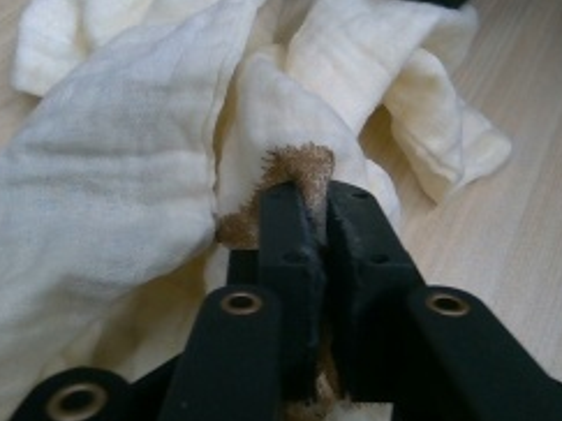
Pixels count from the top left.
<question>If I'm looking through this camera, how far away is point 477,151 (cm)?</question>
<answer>17 centimeters</answer>
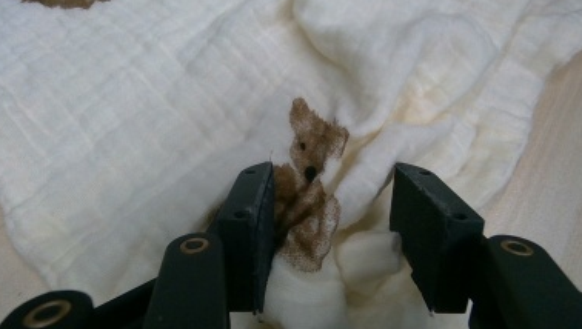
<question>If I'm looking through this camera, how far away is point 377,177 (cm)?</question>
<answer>9 centimeters</answer>
